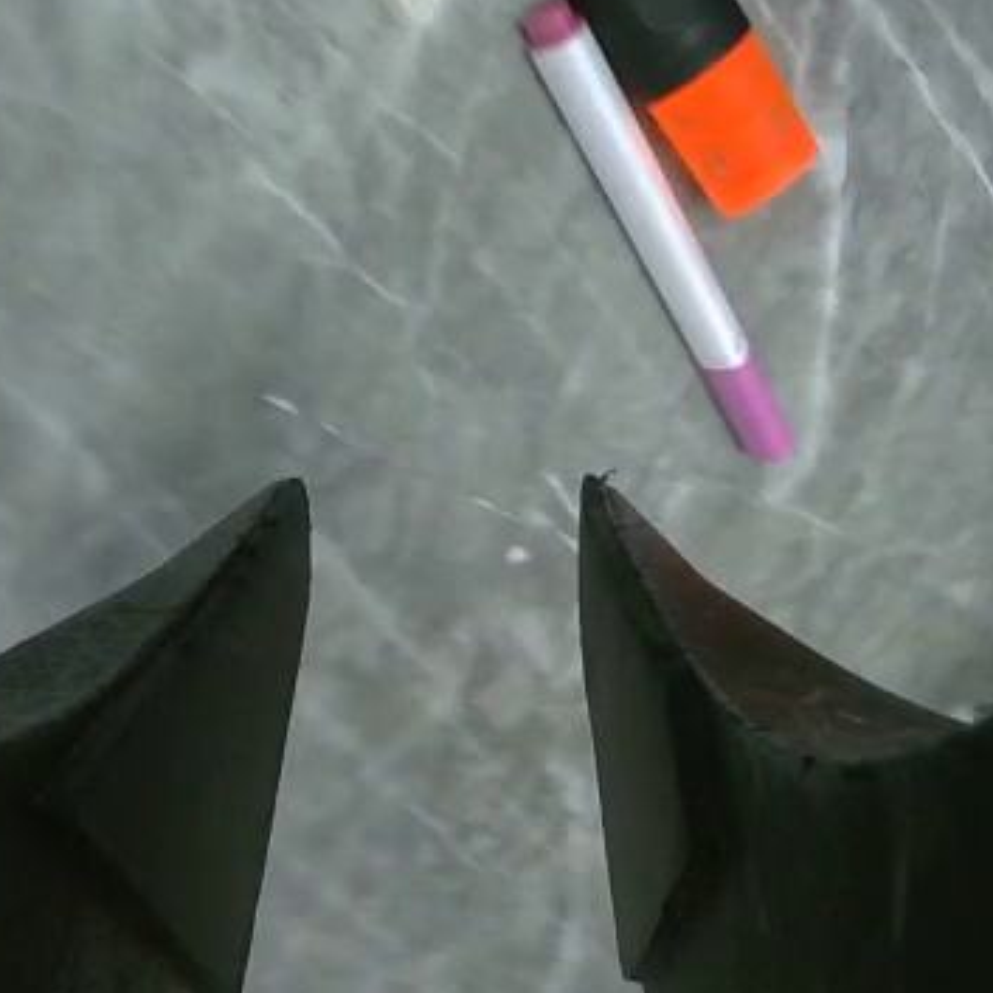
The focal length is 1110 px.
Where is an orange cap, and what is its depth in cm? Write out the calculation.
Location: (732, 122)
Edges: (701, 73), (781, 189)
Apparent span = √((781 - 701)² + (189 - 73)²) = 141 px
Actual span ≈ 3.1 cm
Distance = focal length · actual span / apparent span = 1110 · 3.1 / 141 = 24.4 cm
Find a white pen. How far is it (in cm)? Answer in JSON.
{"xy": [572, 66], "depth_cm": 22.5}
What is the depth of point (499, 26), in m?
0.23
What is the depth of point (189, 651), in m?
0.09
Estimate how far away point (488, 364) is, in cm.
25.6
